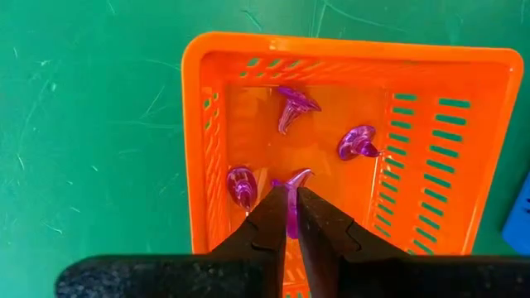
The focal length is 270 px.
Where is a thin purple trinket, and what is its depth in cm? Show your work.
Pixel: (356, 145)
Endpoints: (338, 144), (371, 140)
Apparent size = √((371 − 338)² + (144 − 140)²) = 33 px
True size ≈ 1.7 cm
Distance = focal length × true size / apparent size = 270 × 1.7 / 33 = 13.9 cm
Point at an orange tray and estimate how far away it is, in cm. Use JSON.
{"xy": [433, 93], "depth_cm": 11.4}
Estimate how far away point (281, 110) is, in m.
0.13
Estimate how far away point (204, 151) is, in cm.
7.3
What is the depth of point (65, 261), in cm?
13.2
